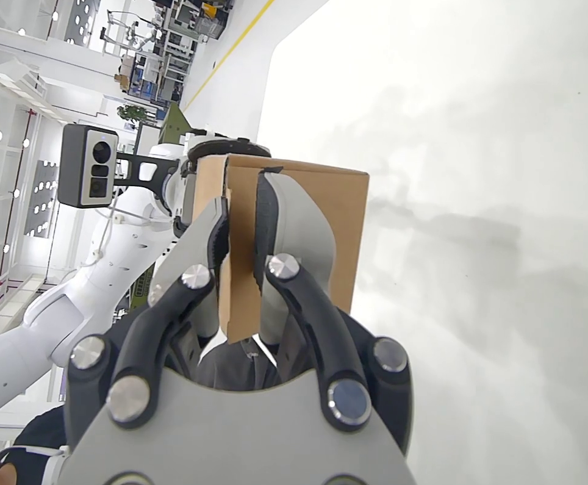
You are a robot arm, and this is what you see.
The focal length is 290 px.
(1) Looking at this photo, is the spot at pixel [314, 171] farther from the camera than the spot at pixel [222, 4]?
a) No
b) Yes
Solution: a) No
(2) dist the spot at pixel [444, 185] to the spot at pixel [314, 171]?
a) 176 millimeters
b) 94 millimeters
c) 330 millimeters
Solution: a) 176 millimeters
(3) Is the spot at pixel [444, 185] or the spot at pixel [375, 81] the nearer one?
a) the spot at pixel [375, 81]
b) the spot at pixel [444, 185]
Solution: b) the spot at pixel [444, 185]
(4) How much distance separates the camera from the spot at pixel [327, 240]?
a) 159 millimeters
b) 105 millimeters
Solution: b) 105 millimeters
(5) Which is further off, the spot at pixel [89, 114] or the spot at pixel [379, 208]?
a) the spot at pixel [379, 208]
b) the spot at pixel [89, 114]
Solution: b) the spot at pixel [89, 114]
